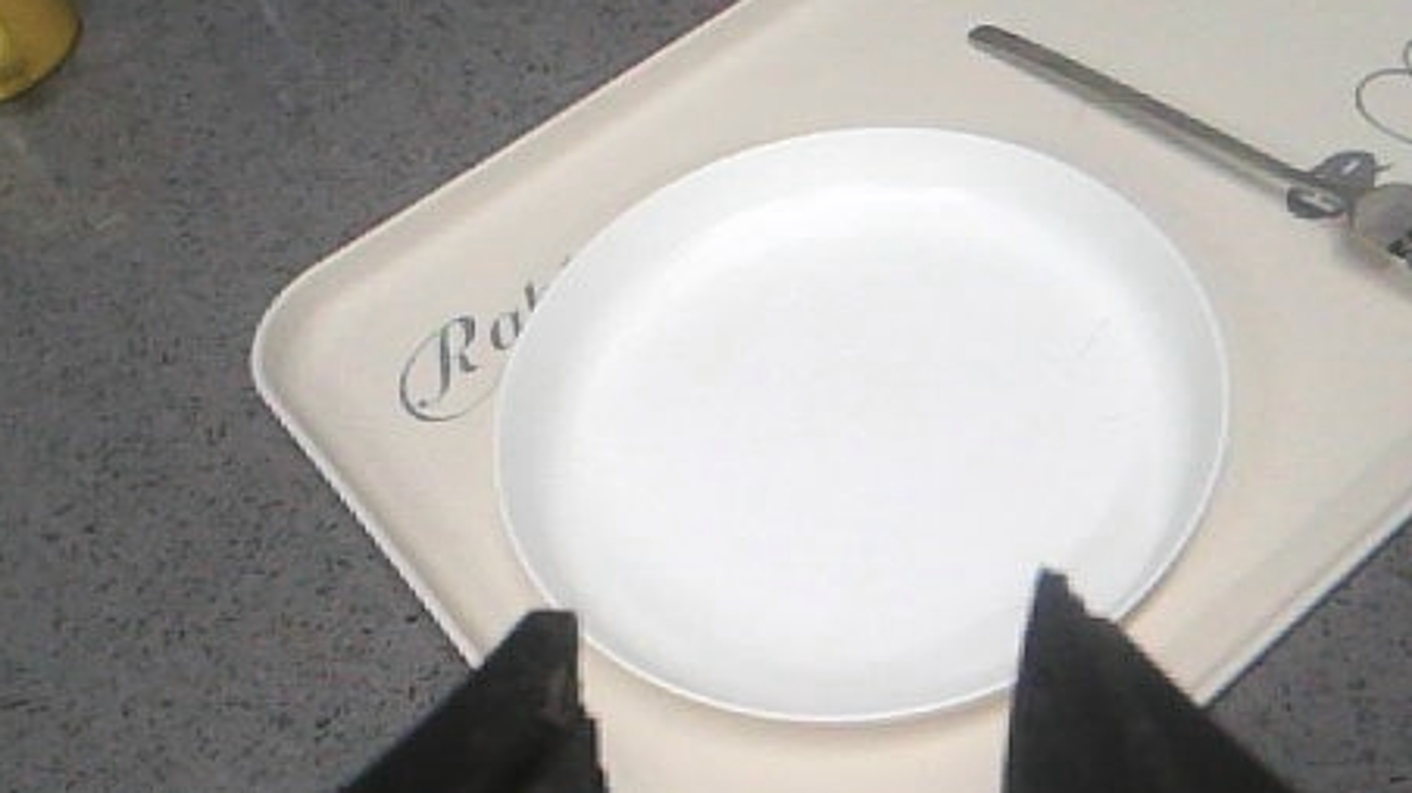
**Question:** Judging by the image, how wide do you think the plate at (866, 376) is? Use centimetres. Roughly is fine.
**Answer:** It measures about 18 centimeters.

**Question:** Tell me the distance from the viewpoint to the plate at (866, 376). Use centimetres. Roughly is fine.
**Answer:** Roughly 41 centimeters from the viewpoint.

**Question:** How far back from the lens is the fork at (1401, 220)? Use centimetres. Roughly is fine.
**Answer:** Close to 41 centimeters.

